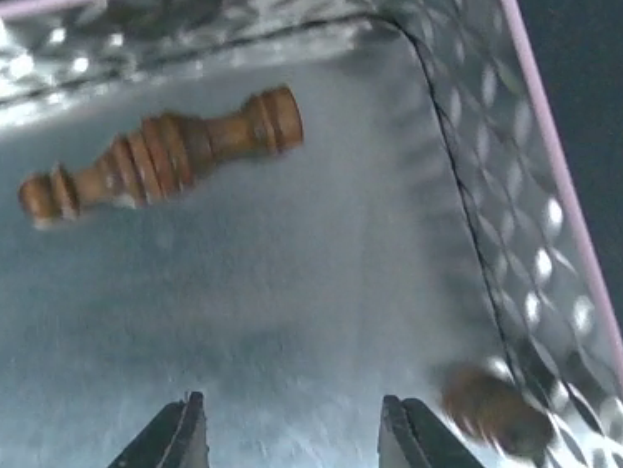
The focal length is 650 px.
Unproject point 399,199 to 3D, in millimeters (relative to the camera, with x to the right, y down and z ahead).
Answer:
(20, -8, 148)

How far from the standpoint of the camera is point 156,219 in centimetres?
14.1

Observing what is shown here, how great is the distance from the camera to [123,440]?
139mm

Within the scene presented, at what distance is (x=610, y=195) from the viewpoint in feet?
0.52

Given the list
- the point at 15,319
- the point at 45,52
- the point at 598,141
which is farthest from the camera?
the point at 598,141

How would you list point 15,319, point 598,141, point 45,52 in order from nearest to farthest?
point 45,52 → point 15,319 → point 598,141

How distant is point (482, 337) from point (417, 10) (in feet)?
0.24

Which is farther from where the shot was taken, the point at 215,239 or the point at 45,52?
the point at 215,239

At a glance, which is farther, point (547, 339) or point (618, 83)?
point (618, 83)

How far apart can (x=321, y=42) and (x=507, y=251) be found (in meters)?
0.06

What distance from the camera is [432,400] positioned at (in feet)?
0.48

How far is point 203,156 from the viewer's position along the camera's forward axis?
129 mm

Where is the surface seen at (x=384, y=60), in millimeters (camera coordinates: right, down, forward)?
(17, -40, 148)

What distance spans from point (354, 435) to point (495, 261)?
0.160 feet

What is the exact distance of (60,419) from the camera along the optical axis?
137mm

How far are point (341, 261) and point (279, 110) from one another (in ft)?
0.12

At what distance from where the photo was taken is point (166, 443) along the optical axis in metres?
0.08

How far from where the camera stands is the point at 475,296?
5.87 inches

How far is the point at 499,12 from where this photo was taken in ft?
0.35

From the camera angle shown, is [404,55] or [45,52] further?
[404,55]

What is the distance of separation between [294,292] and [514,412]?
0.05m

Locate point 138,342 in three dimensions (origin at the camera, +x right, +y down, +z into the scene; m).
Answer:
(-0.037, 0.023, 0.139)

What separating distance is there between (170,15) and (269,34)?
0.097 feet
